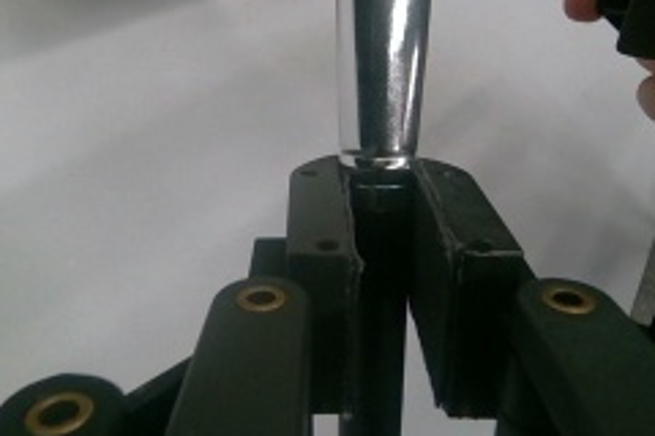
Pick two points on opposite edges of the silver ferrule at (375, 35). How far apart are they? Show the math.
Physical size ≈ 1.2 cm
Edge pixels: (339, 35), (427, 35)
Apparent size = 427 - 339 = 88 px
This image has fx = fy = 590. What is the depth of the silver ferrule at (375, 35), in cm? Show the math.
Depth = focal length * physical size / apparent size = 590 * 1.2 / 88 = 8.0 cm
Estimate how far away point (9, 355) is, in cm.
15.4
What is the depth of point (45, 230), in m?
0.174
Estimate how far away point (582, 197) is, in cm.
32.7
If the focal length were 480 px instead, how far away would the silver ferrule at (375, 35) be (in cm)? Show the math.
Depth = focal length * physical size / apparent size = 480 * 1.2 / 88 = 6.5 cm
